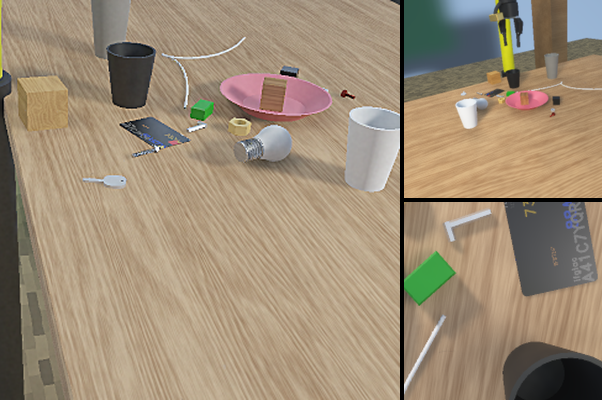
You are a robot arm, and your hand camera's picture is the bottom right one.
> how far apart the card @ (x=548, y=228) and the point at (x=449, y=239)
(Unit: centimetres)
7.0 centimetres
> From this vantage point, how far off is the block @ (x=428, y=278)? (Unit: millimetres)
282 millimetres
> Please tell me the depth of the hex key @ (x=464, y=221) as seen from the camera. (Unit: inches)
11.5 inches
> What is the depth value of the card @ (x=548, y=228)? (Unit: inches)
12.1 inches
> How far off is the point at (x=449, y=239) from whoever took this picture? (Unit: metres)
0.294 metres
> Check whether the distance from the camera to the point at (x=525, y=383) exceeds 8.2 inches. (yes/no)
yes
